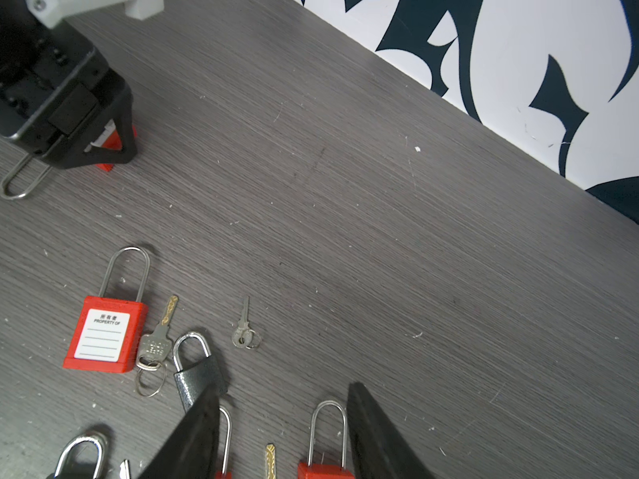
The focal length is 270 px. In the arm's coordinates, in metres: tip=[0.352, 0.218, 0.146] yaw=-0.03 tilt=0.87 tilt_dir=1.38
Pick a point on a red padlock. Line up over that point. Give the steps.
Red padlock: at (110, 323)
Where the gripper would land: (253, 373)
Offset right in the image ~ -0.104 m
Offset up in the image ~ 0.034 m
Image right, in the arm's axes = (cos(yaw), sin(yaw)) = (cos(-0.03), sin(-0.03)) = (1.000, -0.030)
Image up, in the arm's axes = (-sin(yaw), cos(yaw)) = (0.030, 1.000)
Move = offset right * image right + offset up * image up = -0.104 * (1.000, -0.030) + 0.034 * (0.030, 1.000) = (-0.103, 0.037) m
New position = tip + move = (0.352, 0.218) + (-0.103, 0.037) = (0.249, 0.255) m
Length of the move = sqrt((-0.103)**2 + 0.037**2) = 0.109 m
Lined up to begin with (within 0.02 m)? 0.109 >= 0.02, so no
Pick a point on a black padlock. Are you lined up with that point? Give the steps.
Black padlock: at (193, 378)
Where the gripper would land: (253, 373)
Offset right in the image ~ -0.045 m
Offset up in the image ~ -0.001 m
Image right, in the arm's axes = (cos(yaw), sin(yaw)) = (cos(-0.03), sin(-0.03)) = (1.000, -0.030)
Image up, in the arm's axes = (-sin(yaw), cos(yaw)) = (0.030, 1.000)
Move = offset right * image right + offset up * image up = -0.045 * (1.000, -0.030) + (-0.001) * (0.030, 1.000) = (-0.045, 0.000) m
New position = tip + move = (0.352, 0.218) + (-0.045, 0.000) = (0.307, 0.218) m
Length of the move = sqrt((-0.045)**2 + 0.000**2) = 0.045 m
Lined up (within 0.02 m)? 0.045 >= 0.02, so no
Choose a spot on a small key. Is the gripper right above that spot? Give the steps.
Small key: at (244, 333)
Where the gripper would land: (253, 373)
Offset right in the image ~ -0.010 m
Offset up in the image ~ 0.029 m
Image right, in the arm's axes = (cos(yaw), sin(yaw)) = (cos(-0.03), sin(-0.03)) = (1.000, -0.030)
Image up, in the arm's axes = (-sin(yaw), cos(yaw)) = (0.030, 1.000)
Move = offset right * image right + offset up * image up = -0.010 * (1.000, -0.030) + 0.029 * (0.030, 1.000) = (-0.009, 0.029) m
New position = tip + move = (0.352, 0.218) + (-0.009, 0.029) = (0.343, 0.247) m
Length of the move = sqrt((-0.009)**2 + 0.029**2) = 0.030 m
Lined up (within 0.02 m)? 0.030 >= 0.02, so no
